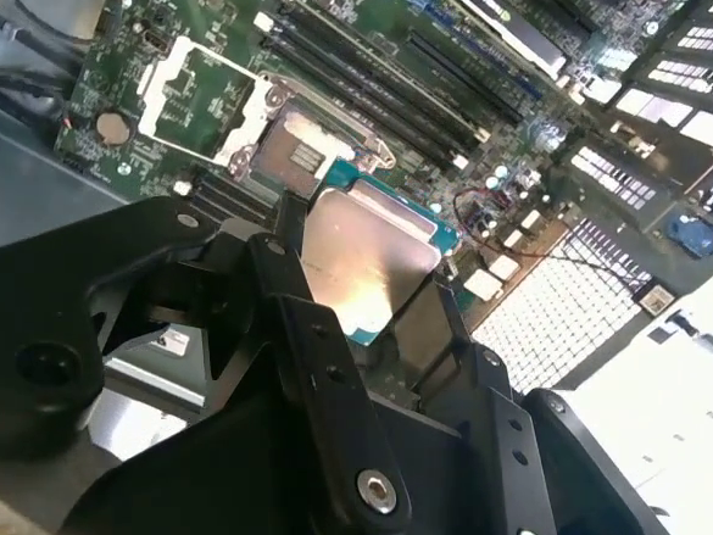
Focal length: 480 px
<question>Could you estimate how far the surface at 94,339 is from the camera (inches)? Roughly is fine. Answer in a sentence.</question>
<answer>The surface at 94,339 lies at roughly 3 in from the camera.</answer>
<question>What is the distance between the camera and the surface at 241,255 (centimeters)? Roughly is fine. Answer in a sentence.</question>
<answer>The camera is separated from the surface at 241,255 by 11 cm.</answer>
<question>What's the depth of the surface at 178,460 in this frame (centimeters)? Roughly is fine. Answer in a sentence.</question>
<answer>Measured from the camera, the surface at 178,460 is 6 cm away.</answer>
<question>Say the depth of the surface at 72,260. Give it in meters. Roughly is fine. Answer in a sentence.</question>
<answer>In camera coordinates, the surface at 72,260 has a depth of 0.08 m.</answer>
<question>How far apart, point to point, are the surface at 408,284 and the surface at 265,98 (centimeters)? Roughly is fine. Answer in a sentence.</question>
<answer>The real-world distance between the surface at 408,284 and the surface at 265,98 is approximately 20 cm.</answer>
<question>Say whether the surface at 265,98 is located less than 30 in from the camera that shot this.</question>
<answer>yes</answer>
